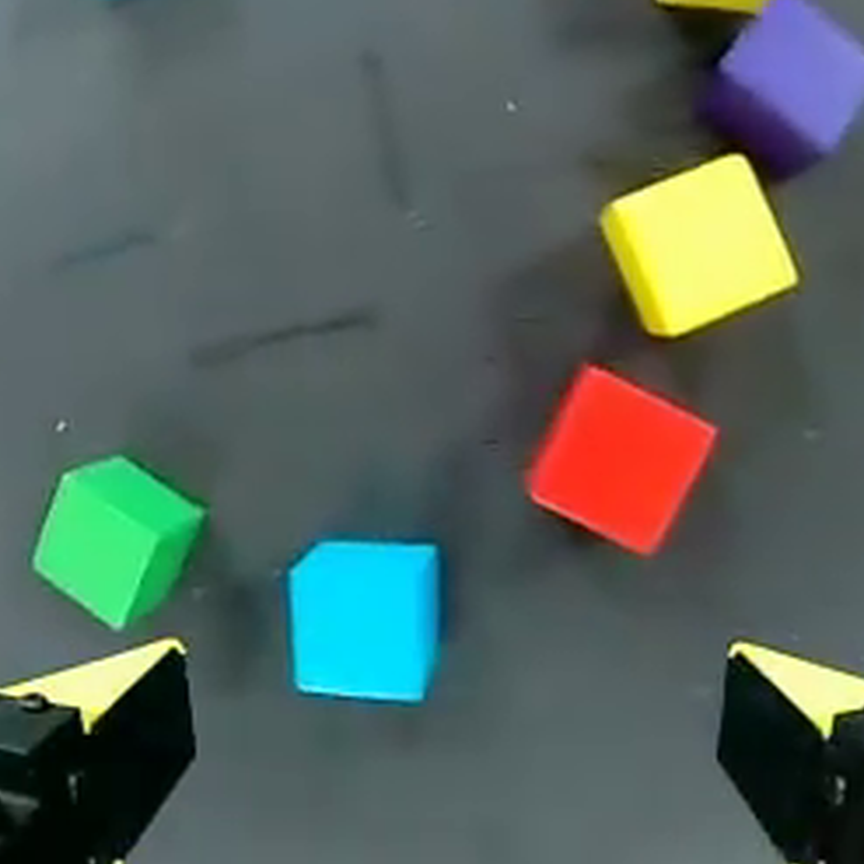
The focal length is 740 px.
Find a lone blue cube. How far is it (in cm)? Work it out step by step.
Position in the image: (365, 620)
Edge pixels: (288, 620), (438, 620)
Span in pixels = 438 - 288 = 150 px
Physical span ≈ 3.4 cm
Distance from the camera = focal length * physical span / span in pixels = 740 * 3.4 / 150 = 16.8 cm
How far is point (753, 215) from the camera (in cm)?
14.0
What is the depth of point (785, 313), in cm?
16.9
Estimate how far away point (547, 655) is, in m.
0.179
